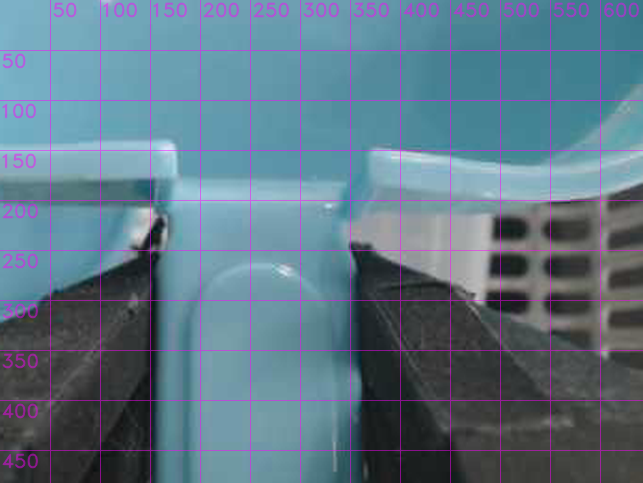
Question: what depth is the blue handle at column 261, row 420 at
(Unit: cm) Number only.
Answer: 13.4

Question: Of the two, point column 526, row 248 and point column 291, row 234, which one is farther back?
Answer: point column 526, row 248

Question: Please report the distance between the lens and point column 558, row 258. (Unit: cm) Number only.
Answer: 44.3

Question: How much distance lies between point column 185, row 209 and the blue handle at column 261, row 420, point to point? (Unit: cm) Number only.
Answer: 2.6

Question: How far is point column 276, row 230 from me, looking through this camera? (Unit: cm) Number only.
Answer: 14.1

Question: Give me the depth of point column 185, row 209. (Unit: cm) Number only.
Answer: 14.0

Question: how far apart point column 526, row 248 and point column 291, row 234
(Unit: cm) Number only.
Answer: 31.0

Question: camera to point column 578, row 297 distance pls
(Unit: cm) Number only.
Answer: 43.5

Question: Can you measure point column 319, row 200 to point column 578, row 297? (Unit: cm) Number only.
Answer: 30.9

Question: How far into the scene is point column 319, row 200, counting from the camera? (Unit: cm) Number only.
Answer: 14.2

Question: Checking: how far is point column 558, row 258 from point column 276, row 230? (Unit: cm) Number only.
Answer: 31.6

